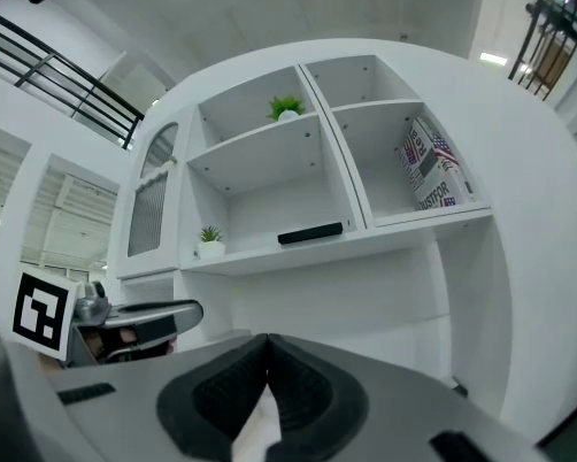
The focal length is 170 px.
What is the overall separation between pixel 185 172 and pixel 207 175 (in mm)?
89

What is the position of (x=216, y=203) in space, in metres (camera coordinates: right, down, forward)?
(-0.255, -0.101, 0.589)

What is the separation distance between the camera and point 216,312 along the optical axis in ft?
1.458

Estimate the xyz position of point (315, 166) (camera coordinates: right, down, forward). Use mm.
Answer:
(95, -224, 589)

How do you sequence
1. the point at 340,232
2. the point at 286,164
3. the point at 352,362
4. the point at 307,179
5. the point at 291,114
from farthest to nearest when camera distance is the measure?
the point at 307,179 → the point at 286,164 → the point at 291,114 → the point at 340,232 → the point at 352,362

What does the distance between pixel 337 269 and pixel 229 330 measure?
1.315 ft

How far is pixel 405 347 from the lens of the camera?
1.387 ft

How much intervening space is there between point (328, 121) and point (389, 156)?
316 mm

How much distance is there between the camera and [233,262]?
1.158ft

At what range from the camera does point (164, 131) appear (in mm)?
563

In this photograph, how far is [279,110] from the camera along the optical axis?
0.451 m

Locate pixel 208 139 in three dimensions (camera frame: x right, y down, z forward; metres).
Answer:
(-0.309, -0.374, 0.618)

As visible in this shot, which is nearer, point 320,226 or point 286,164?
point 320,226

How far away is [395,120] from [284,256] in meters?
0.486

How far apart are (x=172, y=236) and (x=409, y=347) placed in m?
0.751

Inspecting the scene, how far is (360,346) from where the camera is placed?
45.3 cm

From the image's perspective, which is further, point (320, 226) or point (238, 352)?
point (320, 226)

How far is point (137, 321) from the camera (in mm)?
107

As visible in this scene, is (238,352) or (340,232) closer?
(238,352)

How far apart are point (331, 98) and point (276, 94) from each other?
8.87 inches

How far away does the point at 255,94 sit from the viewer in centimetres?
58.9

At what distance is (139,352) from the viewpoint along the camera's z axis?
105 mm

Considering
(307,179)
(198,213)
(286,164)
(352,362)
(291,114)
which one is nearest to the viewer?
(352,362)
